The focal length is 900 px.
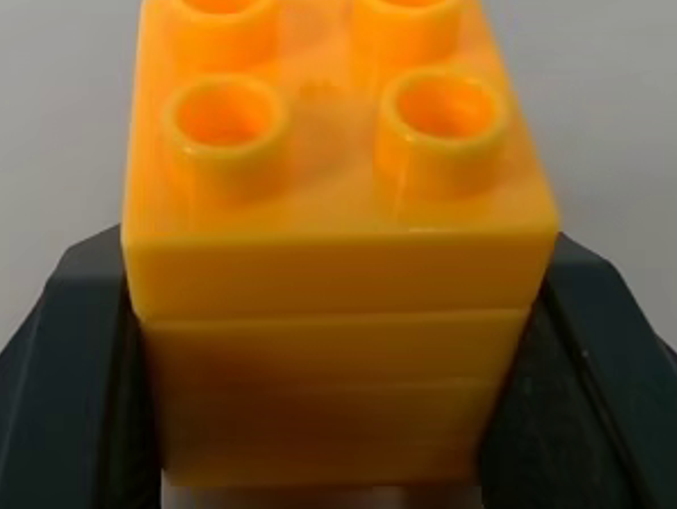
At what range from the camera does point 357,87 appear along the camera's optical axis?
0.08 m

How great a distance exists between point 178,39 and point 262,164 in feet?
0.06

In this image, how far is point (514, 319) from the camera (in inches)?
2.86

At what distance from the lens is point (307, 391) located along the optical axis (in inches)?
3.01

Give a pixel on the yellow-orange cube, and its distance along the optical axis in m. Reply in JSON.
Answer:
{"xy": [339, 242], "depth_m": 0.065}

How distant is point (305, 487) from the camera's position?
8.7cm

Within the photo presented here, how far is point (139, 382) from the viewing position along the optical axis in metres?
0.07

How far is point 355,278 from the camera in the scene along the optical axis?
68 mm

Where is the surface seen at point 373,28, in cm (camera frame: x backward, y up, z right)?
(-7.5, 1.9, 0.3)

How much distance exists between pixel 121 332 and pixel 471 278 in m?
0.03

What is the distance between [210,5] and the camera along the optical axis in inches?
3.15

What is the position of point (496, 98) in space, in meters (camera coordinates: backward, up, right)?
(-0.068, 0.012, 0.012)

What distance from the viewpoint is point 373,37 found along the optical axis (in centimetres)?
7.5
